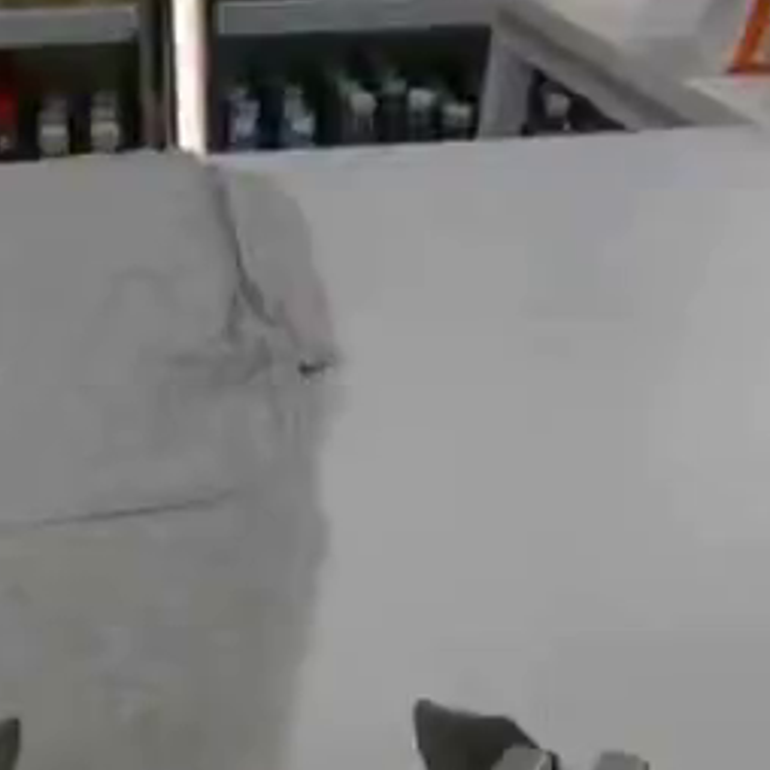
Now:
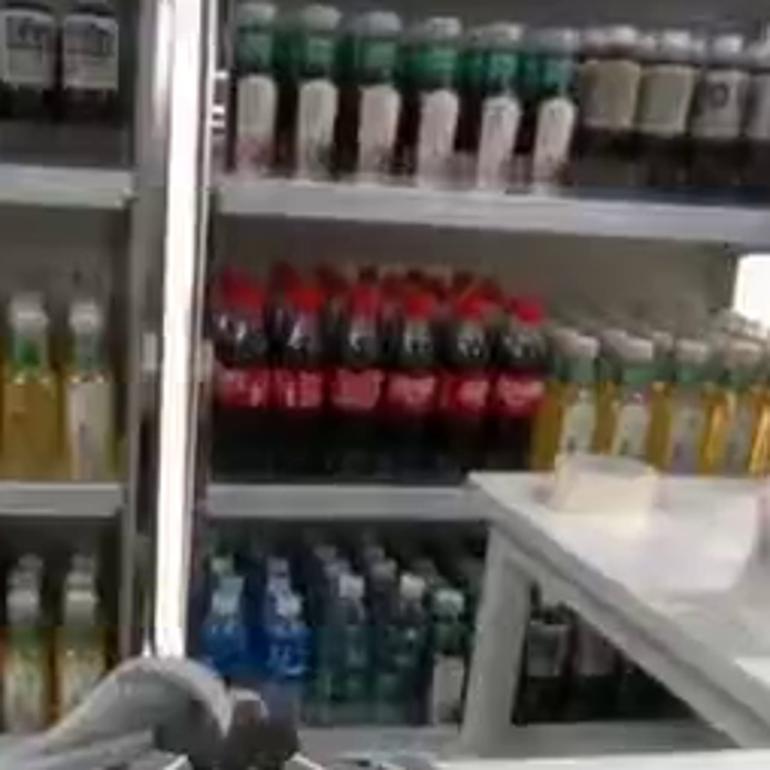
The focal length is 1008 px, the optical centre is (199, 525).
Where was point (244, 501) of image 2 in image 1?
[255, 18]
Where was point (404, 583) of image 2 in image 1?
[414, 97]
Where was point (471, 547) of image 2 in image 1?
[484, 64]
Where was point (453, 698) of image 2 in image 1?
hidden
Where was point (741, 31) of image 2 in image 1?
out of view
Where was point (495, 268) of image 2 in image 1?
out of view
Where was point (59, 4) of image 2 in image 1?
out of view
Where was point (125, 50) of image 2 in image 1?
out of view
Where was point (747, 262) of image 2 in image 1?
out of view
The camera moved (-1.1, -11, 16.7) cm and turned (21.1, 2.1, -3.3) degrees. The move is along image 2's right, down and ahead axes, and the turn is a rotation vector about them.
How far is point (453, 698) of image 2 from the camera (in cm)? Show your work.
In image 1: hidden, so can't triangulate
Depth by eye: about 132.0 cm
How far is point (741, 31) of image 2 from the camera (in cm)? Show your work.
In image 1: out of view, so can't triangulate
Depth by eye: about 146.0 cm
